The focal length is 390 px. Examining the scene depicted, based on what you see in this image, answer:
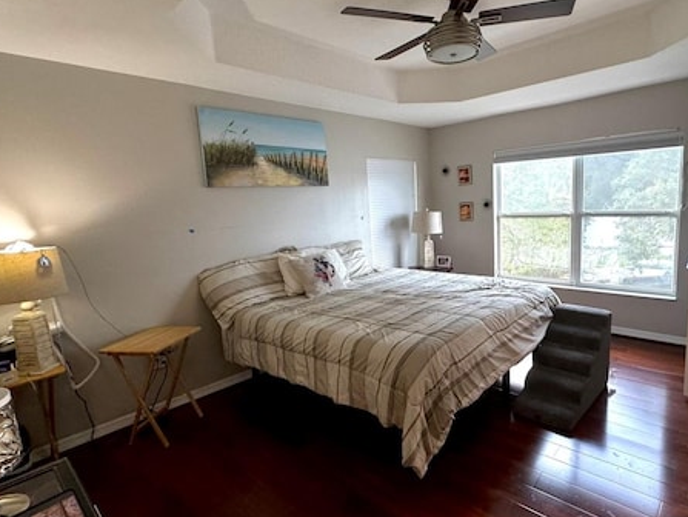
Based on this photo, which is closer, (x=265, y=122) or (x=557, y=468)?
(x=557, y=468)

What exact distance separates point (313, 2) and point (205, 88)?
1130 mm

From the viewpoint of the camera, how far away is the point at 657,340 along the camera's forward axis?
131 inches

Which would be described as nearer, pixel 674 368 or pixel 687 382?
pixel 687 382

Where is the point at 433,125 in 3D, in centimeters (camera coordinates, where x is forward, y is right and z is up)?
(475, 114, 164)

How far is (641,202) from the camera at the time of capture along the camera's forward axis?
3.35 meters

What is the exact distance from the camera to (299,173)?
3.66m

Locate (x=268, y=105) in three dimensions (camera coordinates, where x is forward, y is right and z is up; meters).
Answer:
(3.48, -0.60, 1.30)

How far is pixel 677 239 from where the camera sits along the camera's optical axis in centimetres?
314

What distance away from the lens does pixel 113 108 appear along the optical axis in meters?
2.76

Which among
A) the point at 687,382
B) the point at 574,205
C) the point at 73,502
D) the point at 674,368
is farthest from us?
the point at 574,205

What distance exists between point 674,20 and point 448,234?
309cm

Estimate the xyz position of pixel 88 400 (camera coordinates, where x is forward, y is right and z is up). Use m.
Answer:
(2.74, -1.58, -0.90)

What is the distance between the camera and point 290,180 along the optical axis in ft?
11.8

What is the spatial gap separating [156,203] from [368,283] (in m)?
1.71

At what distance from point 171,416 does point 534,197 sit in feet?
13.0

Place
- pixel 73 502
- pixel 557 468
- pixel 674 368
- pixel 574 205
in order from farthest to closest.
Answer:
pixel 574 205
pixel 674 368
pixel 557 468
pixel 73 502

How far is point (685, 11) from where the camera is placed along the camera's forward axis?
2077mm

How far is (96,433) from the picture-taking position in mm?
2768

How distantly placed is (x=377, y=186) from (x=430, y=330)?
2605 millimetres

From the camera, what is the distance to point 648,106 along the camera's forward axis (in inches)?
123

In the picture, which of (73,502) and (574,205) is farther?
(574,205)

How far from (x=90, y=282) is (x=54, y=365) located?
0.56 m
